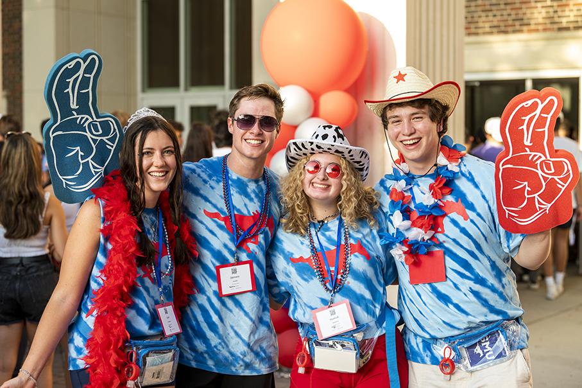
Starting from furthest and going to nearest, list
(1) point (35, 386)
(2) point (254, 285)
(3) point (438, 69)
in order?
(3) point (438, 69), (2) point (254, 285), (1) point (35, 386)

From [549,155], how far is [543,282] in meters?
5.95

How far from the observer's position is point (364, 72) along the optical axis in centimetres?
400

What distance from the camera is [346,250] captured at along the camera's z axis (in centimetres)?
228

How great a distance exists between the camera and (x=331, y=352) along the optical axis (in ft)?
7.16

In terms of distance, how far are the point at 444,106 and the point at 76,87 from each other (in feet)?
4.72

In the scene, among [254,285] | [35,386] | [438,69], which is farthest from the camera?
[438,69]

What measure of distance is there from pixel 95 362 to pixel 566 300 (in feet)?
19.0

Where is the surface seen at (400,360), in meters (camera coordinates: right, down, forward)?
(0.44, 0.66, 2.26)

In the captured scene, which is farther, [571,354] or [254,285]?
[571,354]

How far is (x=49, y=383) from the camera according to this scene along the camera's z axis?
133 inches

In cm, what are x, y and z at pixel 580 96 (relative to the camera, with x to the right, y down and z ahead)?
(419, -141, 823)

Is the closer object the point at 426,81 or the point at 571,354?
the point at 426,81

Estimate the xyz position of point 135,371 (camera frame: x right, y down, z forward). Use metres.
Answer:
(-0.55, 0.63, 2.01)

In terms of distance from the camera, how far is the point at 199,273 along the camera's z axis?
93.0 inches

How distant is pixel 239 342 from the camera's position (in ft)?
7.66

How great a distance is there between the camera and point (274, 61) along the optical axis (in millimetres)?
3779

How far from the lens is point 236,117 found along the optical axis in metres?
2.47

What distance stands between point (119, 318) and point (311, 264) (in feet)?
2.49

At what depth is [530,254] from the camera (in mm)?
2090

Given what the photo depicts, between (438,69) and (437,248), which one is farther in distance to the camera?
(438,69)

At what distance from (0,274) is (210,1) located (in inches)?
277

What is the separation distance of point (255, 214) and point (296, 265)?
0.29 metres
